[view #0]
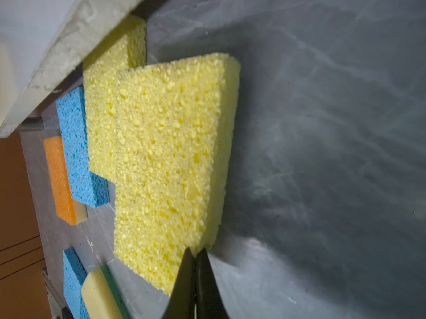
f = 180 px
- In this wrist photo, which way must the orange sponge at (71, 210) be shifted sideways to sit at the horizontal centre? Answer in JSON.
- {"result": "right"}
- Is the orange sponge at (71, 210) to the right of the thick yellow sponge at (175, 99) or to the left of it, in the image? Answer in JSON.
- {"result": "left"}
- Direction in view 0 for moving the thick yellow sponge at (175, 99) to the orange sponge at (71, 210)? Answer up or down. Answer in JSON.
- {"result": "down"}
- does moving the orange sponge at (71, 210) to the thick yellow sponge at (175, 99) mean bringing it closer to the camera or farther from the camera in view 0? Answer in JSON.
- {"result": "closer"}
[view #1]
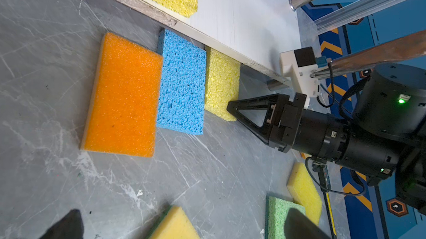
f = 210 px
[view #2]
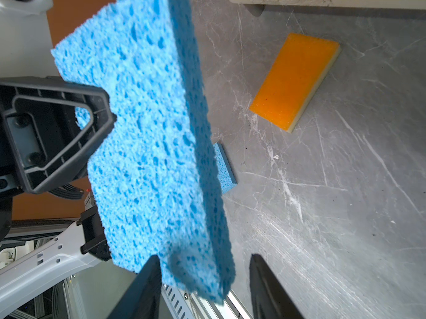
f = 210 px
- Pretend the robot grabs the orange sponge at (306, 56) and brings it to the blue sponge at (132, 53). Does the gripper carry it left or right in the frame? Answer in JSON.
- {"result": "left"}
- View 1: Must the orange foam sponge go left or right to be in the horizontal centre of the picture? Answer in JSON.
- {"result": "right"}
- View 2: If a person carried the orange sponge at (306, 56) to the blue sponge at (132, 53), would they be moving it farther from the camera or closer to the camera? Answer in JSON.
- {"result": "closer"}
